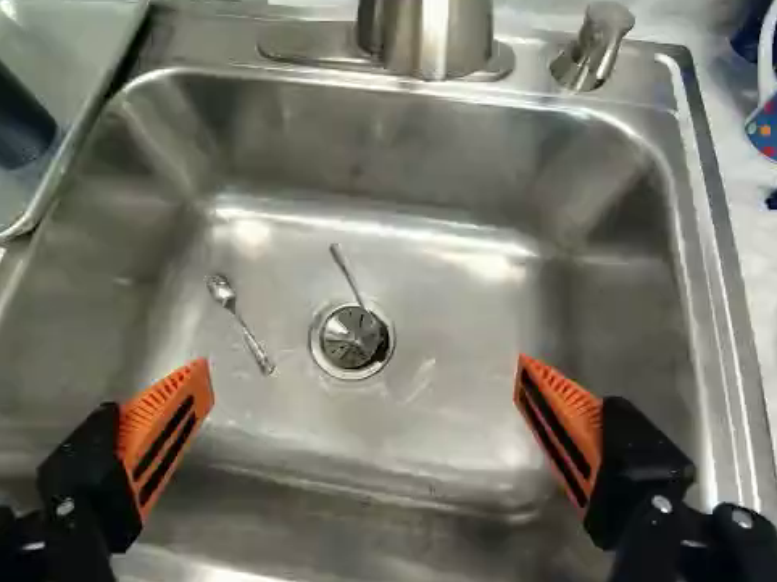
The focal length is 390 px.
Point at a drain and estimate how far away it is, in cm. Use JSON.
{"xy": [350, 336], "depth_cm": 51.3}
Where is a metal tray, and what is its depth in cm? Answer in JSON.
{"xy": [60, 28], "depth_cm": 42.1}
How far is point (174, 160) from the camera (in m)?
0.475
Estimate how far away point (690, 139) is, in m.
0.348
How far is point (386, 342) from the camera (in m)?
0.508
